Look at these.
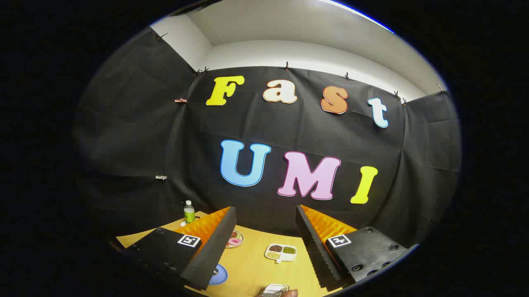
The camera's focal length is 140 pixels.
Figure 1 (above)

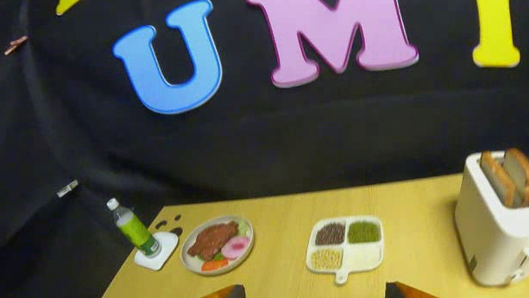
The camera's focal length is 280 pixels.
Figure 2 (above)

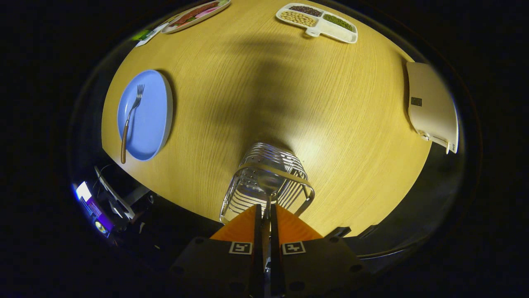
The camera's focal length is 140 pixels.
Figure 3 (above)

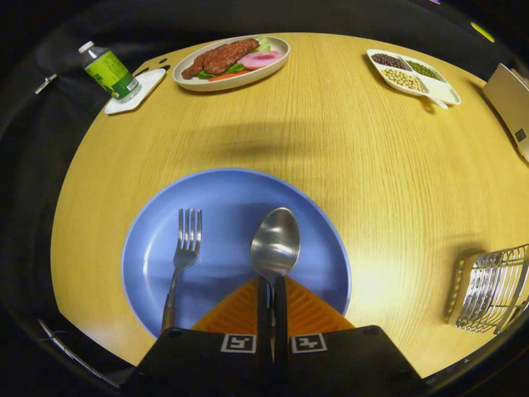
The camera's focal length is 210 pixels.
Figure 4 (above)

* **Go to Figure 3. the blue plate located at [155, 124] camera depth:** 198 mm
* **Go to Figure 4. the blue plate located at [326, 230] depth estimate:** 156 mm
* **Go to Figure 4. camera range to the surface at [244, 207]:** 188 mm
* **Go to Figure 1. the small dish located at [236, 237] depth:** 615 mm
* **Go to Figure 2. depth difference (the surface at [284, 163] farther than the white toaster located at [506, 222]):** 543 mm
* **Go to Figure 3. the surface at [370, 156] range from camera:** 205 mm
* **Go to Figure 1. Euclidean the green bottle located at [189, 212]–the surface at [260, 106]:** 878 mm
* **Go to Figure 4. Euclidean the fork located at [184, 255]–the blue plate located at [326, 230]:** 133 mm
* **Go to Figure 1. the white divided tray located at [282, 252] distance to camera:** 526 mm
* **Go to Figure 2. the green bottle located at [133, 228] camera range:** 683 mm
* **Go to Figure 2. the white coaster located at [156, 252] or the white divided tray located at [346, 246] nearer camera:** the white divided tray
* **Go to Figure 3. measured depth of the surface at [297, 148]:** 210 mm
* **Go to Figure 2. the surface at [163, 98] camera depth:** 774 mm
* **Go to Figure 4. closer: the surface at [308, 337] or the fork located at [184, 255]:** the surface at [308, 337]
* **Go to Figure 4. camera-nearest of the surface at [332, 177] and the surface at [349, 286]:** the surface at [349, 286]
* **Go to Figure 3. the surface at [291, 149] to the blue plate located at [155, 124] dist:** 276 mm
